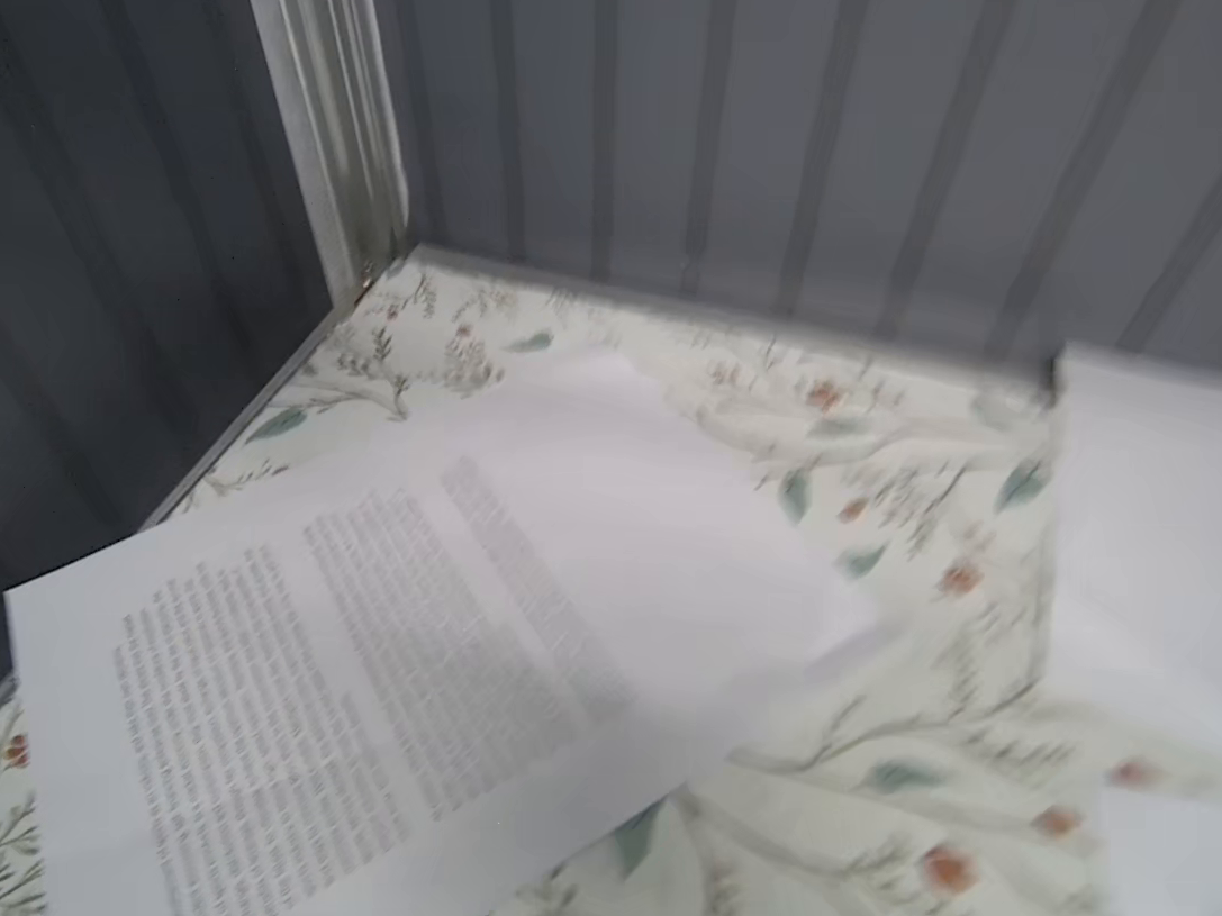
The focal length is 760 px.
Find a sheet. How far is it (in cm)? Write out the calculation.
Pixel: (398, 670)
Edges: (49, 884), (715, 448)
Size in the image = √((715 − 49)² + (884 − 448)²) = 796 px
True size ≈ 29.0 cm
Depth = focal length × true size ÷ size in the image = 760 × 29.0 ÷ 796 = 27.7 cm
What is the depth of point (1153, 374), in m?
0.359
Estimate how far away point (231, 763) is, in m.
0.262
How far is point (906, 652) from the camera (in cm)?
27.8
